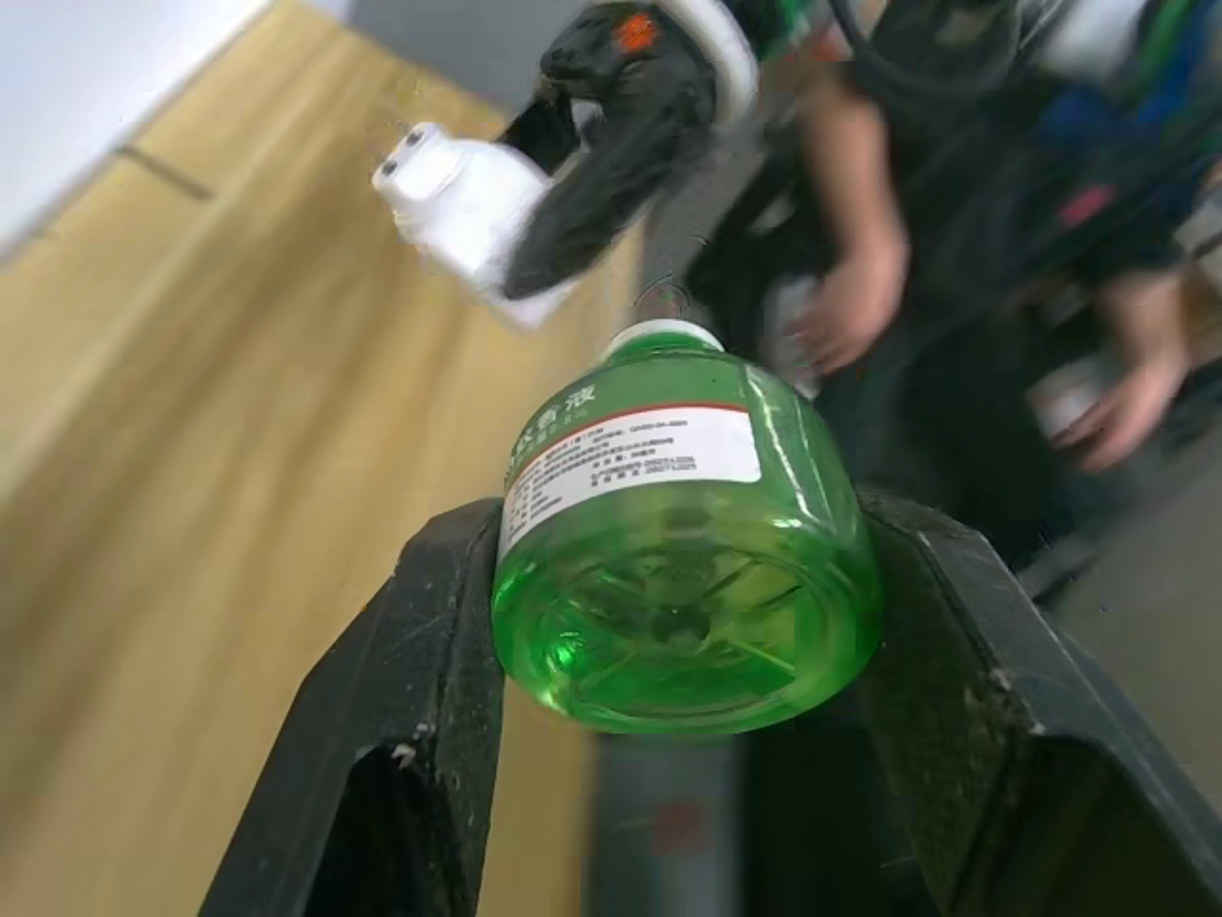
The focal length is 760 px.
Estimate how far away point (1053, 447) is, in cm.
93.6
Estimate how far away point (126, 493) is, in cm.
28.5
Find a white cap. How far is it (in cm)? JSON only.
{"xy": [659, 325], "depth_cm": 11.2}
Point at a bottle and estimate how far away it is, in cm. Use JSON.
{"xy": [690, 591], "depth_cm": 7.8}
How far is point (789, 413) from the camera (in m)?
0.086
